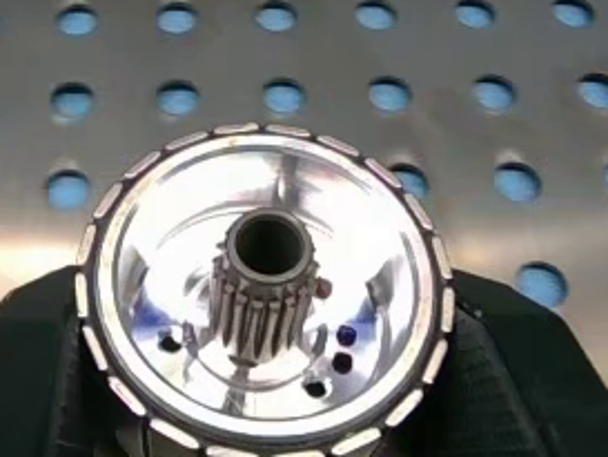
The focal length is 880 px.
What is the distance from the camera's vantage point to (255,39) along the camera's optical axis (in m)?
0.141

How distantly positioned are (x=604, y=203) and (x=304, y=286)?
6.4 cm

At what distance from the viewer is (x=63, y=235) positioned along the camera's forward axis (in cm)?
12.0

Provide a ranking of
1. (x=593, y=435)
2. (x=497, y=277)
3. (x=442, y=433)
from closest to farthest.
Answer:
(x=593, y=435) < (x=442, y=433) < (x=497, y=277)

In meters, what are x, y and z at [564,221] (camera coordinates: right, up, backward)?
(0.036, 0.001, -0.132)

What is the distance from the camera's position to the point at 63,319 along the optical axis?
0.277ft

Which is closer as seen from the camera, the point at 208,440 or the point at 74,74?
the point at 208,440

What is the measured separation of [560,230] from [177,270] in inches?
2.46

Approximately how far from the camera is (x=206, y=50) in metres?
0.138

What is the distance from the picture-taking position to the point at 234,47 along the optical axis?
13.9 cm

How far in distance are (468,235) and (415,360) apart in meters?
0.044

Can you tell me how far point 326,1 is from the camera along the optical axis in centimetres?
14.6

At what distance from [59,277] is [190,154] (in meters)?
0.019

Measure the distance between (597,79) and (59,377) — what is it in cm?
10.4

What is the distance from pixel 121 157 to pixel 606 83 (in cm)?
7.7

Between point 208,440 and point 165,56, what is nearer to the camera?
point 208,440

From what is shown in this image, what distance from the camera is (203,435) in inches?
3.28

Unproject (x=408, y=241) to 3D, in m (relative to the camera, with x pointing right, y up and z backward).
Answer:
(0.010, -0.001, -0.095)

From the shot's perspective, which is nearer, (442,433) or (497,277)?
(442,433)

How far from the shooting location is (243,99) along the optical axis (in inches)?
5.30

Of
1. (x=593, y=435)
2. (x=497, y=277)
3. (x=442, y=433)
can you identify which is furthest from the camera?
(x=497, y=277)

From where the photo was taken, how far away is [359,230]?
9.6 cm

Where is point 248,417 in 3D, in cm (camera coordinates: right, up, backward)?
(-0.5, -1.8, -8.4)
